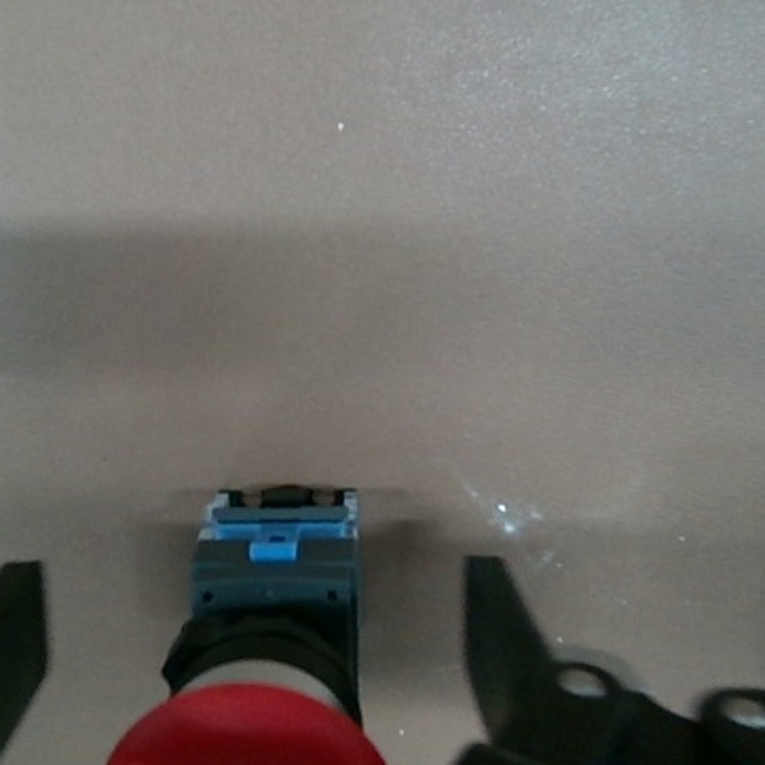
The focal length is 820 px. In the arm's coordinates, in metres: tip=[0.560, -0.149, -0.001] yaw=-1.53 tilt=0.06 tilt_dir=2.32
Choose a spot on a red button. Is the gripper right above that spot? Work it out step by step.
Red button: pixel (263, 700)
Going straight down, the gripper lands at: (266, 544)
Offset right in the image ≈ 0.008 m
Offset up in the image ≈ 0.013 m, ignoring height (the point only appears below the landing spot because of the viewpoint)
Image right, in the arm's axes = (cos(yaw), sin(yaw)) = (cos(-1.53), sin(-1.53)) = (0.041, -0.999)
Image up, in the arm's axes = (-sin(yaw), cos(yaw)) = (0.999, 0.041)
Move = offset right × image right + offset up × image up = 0.008 × (0.041, -0.999) + 0.013 × (0.999, 0.041) = (0.013, -0.007) m
Target = tip + move = (0.560, -0.149) + (0.013, -0.007) = (0.573, -0.156) m
Length of the move = √(0.013² + (-0.007)²) = 0.015 m
Lined up (within 0.02 m)? 0.015 < 0.02, so yes
